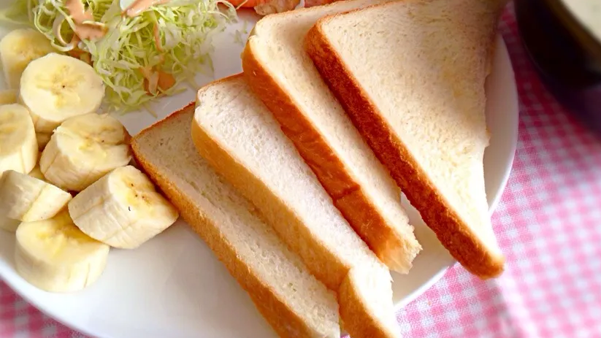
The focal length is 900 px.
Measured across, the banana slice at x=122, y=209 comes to 2.9 cm.
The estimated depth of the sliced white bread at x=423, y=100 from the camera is 35.9 cm.
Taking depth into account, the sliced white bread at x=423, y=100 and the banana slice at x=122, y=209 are 12.3 cm apart.
